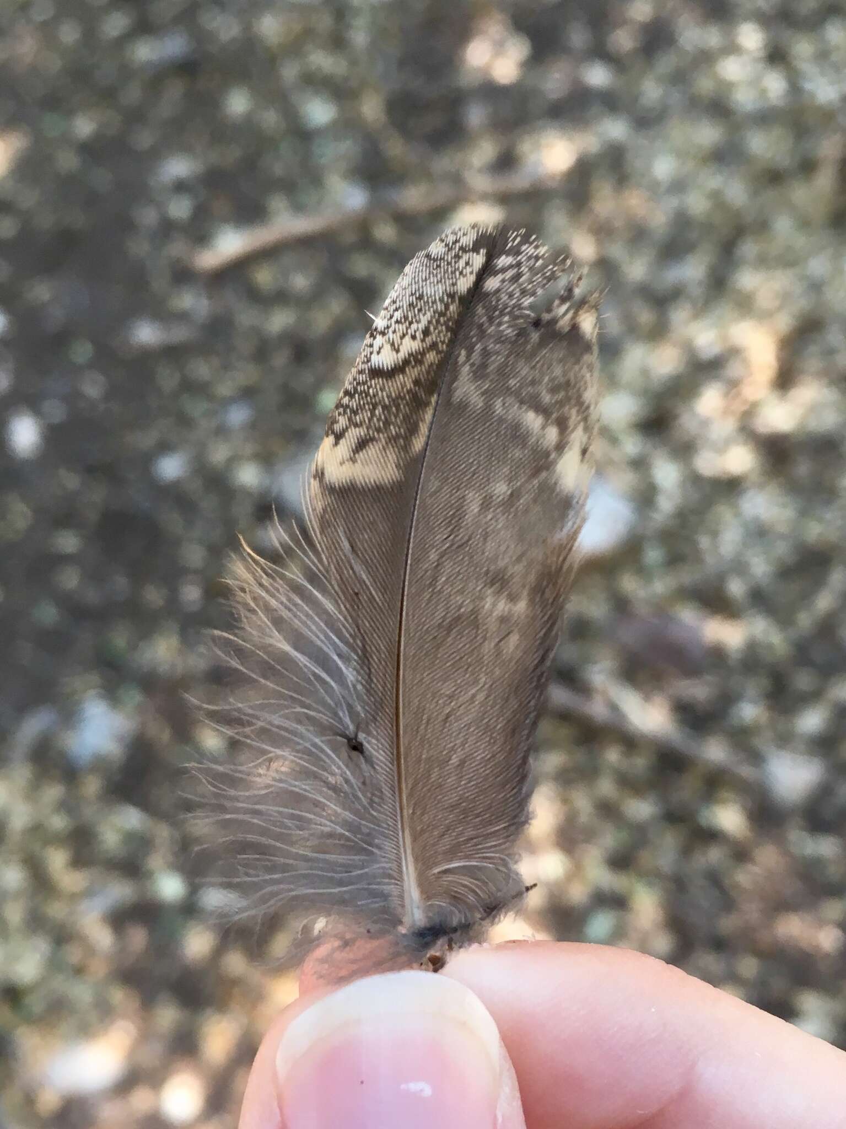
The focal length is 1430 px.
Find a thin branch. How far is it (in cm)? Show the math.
Location: (367, 214)
Endpoints: (190, 257), (560, 176)
Size in the image = √((560 − 190)² + (257 − 176)²) = 379 px
Physical size ≈ 12.0 cm
Depth = focal length × physical size / size in the image = 1430 × 12.0 / 379 = 45.3 cm
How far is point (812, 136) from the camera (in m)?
0.458
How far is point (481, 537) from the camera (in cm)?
23.8
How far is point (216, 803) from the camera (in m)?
0.260
